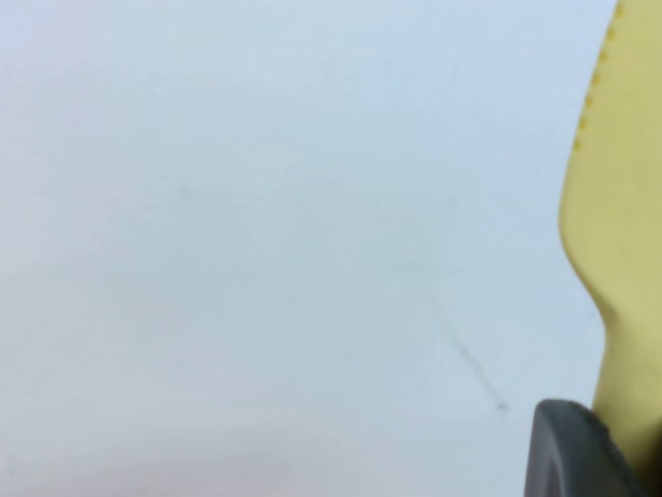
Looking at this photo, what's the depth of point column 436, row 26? 11.5 in or so.
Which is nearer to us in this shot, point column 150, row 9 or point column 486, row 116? Point column 150, row 9 is nearer.
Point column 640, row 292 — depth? Around 4.6 in.
